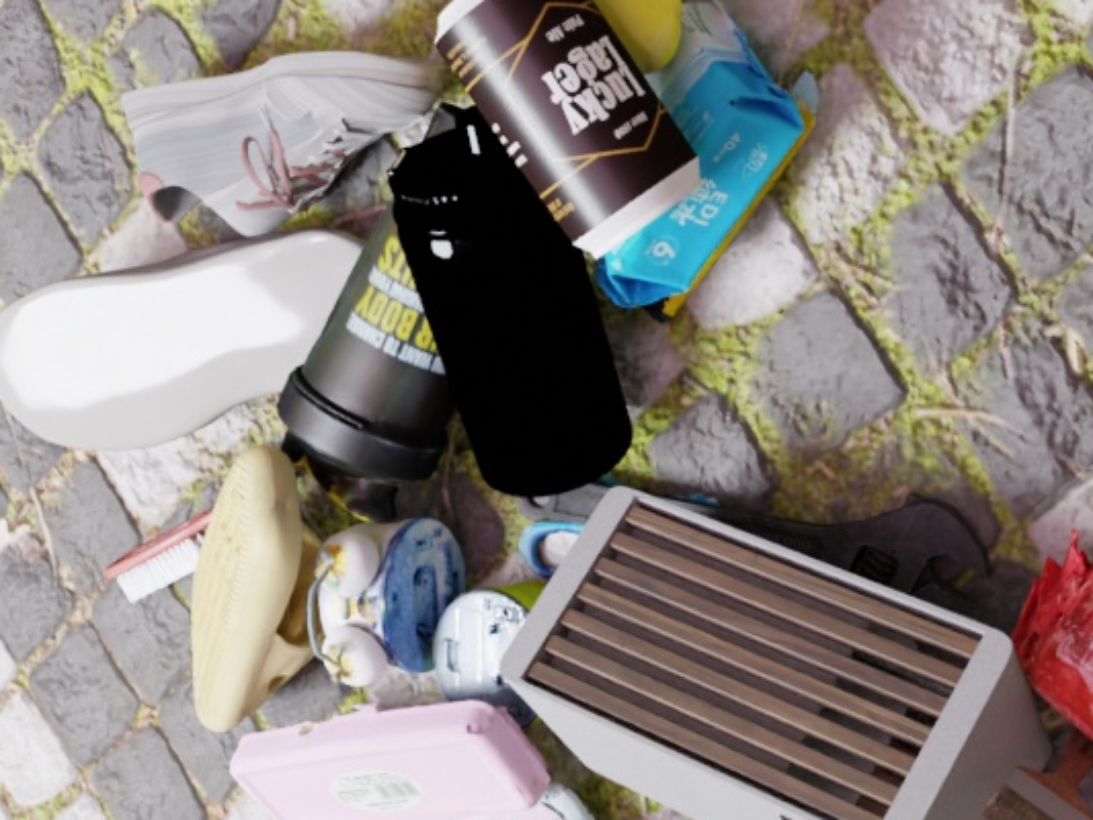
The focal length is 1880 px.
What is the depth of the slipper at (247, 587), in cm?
110.4
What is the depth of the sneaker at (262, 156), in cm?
106.2
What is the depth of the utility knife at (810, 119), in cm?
97.8
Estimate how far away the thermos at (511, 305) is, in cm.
95.7
